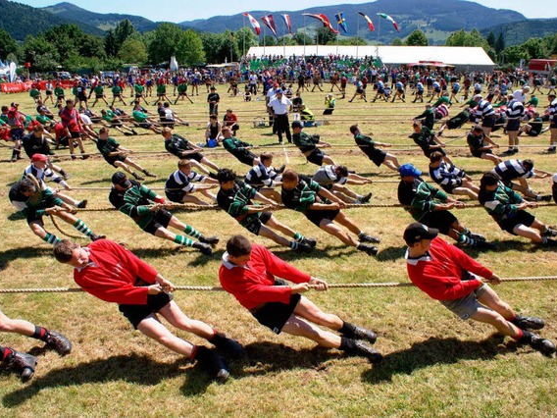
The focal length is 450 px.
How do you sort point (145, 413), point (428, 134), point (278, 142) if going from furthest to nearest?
point (278, 142) > point (428, 134) > point (145, 413)

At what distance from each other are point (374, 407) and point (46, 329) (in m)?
4.00

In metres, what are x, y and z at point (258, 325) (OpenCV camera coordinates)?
(-0.26, 1.49, 5.72)

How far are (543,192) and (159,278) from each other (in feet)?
30.9

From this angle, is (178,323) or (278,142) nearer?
(178,323)

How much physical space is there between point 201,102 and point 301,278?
2735cm

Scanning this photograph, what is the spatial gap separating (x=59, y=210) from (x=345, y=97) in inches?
1071

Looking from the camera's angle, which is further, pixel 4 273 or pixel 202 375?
pixel 4 273

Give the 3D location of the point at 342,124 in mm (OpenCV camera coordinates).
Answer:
(2932, -3879, 20385)

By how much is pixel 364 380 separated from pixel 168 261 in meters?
4.15

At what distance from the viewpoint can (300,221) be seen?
30.4 ft

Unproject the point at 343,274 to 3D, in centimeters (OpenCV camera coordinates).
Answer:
(101, 101, 690)

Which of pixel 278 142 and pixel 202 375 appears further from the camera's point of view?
pixel 278 142

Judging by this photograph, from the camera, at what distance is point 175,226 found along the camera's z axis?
8038mm

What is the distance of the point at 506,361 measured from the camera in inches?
191

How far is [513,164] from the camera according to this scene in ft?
28.0

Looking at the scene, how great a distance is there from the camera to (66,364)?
5.12 m

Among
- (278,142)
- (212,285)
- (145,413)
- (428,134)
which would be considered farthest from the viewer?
(278,142)

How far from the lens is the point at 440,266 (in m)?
4.66

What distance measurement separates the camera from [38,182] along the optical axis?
27.2ft

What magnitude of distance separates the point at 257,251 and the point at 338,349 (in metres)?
1.47

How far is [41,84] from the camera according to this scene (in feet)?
123

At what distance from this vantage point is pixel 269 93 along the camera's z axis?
21.5 metres
